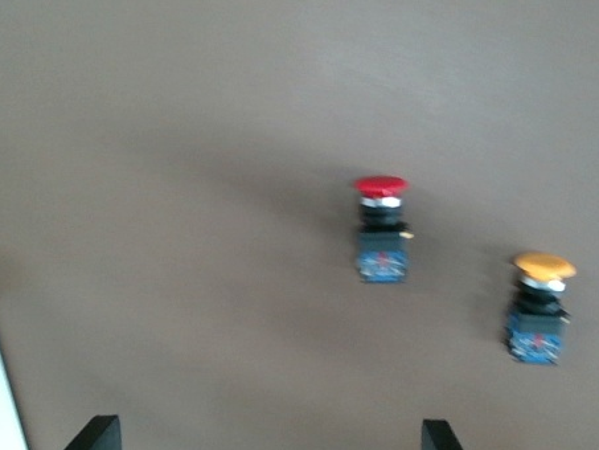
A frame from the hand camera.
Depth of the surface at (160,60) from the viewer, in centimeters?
40.3 cm

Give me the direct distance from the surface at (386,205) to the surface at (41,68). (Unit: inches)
11.7 in

